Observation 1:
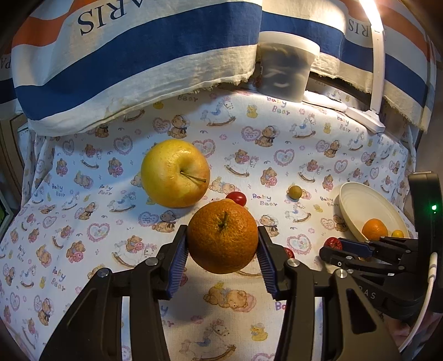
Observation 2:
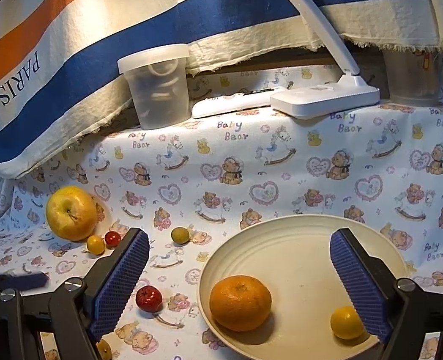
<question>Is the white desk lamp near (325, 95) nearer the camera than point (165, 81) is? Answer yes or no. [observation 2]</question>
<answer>Yes.</answer>
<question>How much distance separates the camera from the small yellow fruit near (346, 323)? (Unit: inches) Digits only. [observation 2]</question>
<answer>6.2</answer>
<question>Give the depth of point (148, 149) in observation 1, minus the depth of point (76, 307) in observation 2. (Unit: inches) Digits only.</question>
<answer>7.3</answer>
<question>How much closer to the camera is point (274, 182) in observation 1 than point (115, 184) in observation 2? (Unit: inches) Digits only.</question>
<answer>4.1</answer>
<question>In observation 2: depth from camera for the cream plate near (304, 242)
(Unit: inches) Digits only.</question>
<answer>11.2</answer>
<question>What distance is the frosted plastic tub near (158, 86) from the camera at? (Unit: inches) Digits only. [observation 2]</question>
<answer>12.7</answer>
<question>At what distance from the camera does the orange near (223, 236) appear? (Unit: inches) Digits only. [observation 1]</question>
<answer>3.7</answer>
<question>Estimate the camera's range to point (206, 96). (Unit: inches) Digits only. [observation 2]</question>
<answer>16.2</answer>
